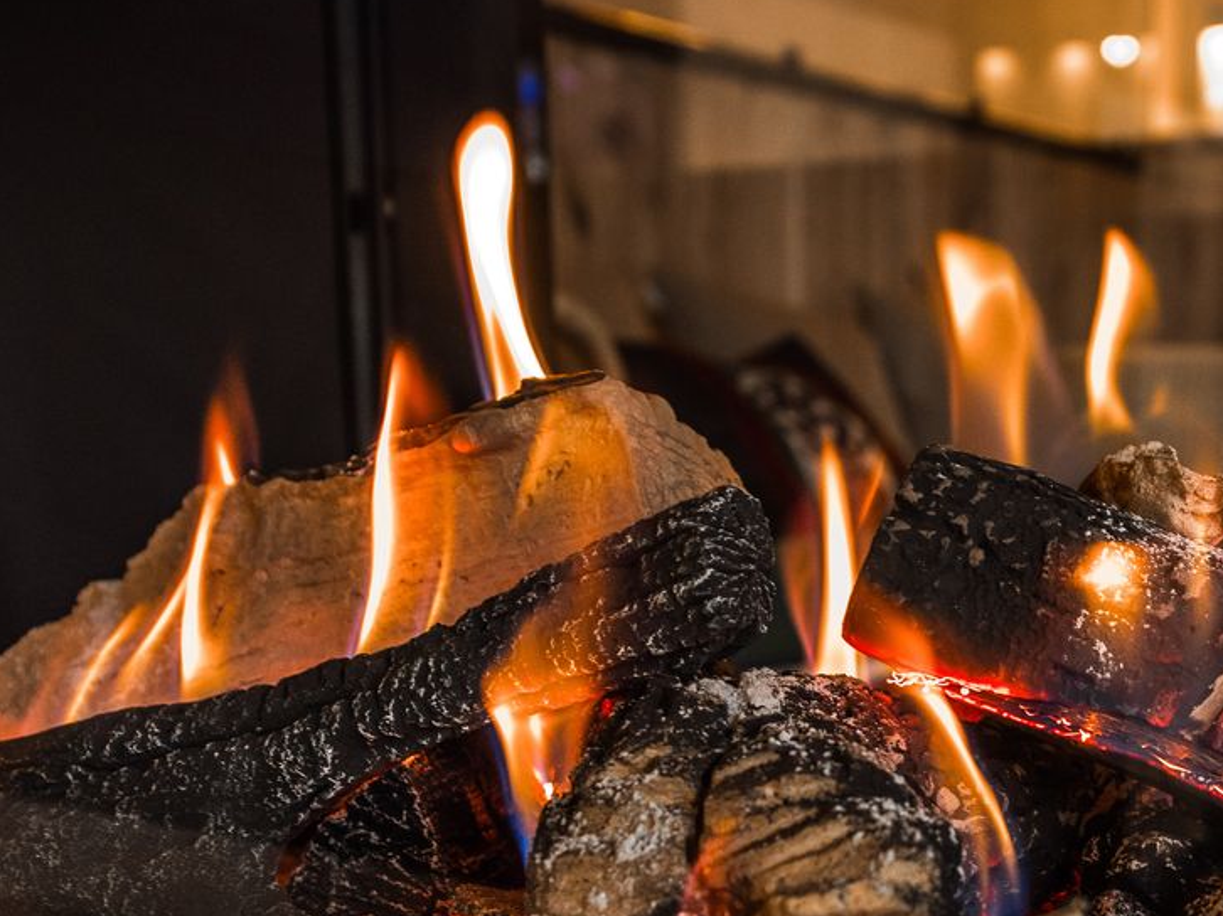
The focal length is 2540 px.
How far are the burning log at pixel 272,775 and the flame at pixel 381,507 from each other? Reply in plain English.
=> Straight-line distance, the burning log at pixel 272,775 to the flame at pixel 381,507: 98 mm.
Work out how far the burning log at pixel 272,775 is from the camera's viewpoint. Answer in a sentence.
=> The distance between the lens and the burning log at pixel 272,775 is 740 mm.
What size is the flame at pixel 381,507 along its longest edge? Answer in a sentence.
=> The longest measurement of the flame at pixel 381,507 is around 93 mm.
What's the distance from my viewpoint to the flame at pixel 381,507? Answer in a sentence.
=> The depth of the flame at pixel 381,507 is 787 mm.
